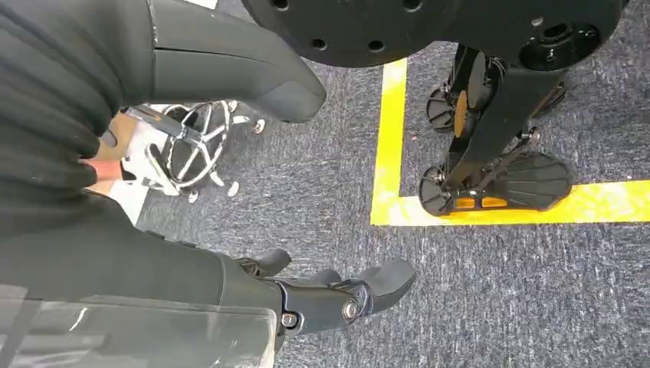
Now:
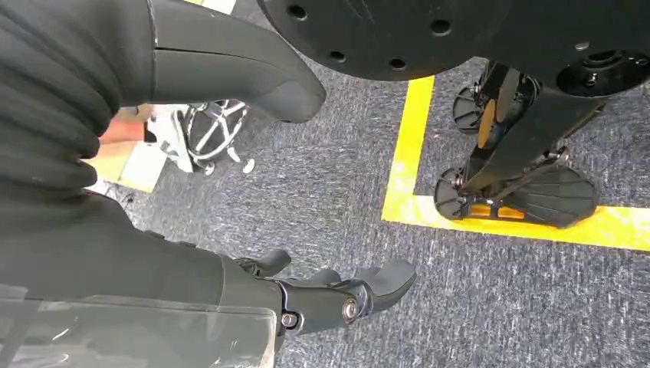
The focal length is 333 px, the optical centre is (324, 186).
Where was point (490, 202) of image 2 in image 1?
[473, 193]
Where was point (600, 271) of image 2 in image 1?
[584, 247]
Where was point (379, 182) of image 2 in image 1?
[364, 189]
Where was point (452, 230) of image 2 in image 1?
[441, 226]
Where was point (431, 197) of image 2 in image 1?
[416, 197]
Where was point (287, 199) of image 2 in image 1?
[275, 217]
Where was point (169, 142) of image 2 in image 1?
[148, 177]
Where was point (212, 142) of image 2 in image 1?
[193, 171]
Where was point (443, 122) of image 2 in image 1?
[419, 124]
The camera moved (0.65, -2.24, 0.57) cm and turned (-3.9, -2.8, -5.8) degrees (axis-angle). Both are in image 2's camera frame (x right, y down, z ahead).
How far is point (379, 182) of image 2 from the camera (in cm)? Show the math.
Match in image 1: (364, 189)
Lens distortion: small
With the camera's turn undone = (364, 189) rotated by (3.9, 2.8, 5.8) degrees = (381, 171)
Shift in y = 171 − 182 = -11 px
Pixels from centre = 171 − 186 = -15 px
Depth = (focal length × move down − pixels from centre × move ahead) / shift = (333 × (-2.24) − (-15) × 0.57) / (-11) = (-745.92 − (-8.55)) / (-11) = -737.37 / (-11) = 67.0 cm
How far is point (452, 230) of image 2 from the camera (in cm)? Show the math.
Match in image 1: (441, 226)
Lens distortion: small
With the camera's turn undone = (441, 226) rotated by (3.9, 2.8, 5.8) degrees = (455, 216)
Shift in y = 216 − 230 = -14 px
Pixels from centre = 216 − 186 = 30 px
Depth = (focal length × move down − pixels from centre × move ahead) / shift = (333 × (-2.24) − 30 × 0.57) / (-14) = (-745.92 − 17.1) / (-14) = -763.02 / (-14) = 54.5 cm
